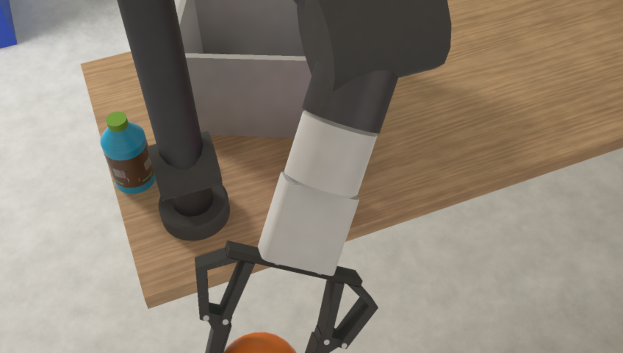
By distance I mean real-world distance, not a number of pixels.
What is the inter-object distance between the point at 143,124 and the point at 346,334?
73.7 centimetres

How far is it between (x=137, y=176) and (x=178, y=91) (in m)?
0.269

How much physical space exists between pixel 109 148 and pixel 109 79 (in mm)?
287

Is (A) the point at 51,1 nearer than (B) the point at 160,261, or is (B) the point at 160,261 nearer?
(B) the point at 160,261

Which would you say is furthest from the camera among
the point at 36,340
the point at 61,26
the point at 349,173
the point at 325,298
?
the point at 61,26

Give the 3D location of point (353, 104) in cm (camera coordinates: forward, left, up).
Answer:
(47.5, -2.9, 5.0)

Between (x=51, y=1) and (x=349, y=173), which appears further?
(x=51, y=1)

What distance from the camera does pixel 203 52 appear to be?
1.264m

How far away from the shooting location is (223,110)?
111.0 cm

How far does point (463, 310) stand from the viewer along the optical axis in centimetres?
167.3

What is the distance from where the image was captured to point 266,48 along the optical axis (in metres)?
1.249

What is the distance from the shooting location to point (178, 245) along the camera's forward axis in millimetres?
1016

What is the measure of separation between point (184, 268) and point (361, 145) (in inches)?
22.43

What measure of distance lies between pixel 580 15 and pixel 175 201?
35.07 inches

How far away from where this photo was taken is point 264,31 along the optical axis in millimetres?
1221

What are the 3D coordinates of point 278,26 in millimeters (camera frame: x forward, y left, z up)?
(1209, 58, 266)

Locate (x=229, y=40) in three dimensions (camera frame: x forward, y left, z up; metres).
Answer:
(1.239, 0.149, 0.247)

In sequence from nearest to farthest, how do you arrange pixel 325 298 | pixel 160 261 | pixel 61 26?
pixel 325 298 < pixel 160 261 < pixel 61 26

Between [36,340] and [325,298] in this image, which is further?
[36,340]

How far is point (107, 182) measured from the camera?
1938 millimetres

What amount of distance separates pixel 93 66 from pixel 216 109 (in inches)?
12.31

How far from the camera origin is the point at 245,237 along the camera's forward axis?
102.4 cm

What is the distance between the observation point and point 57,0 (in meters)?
2.481
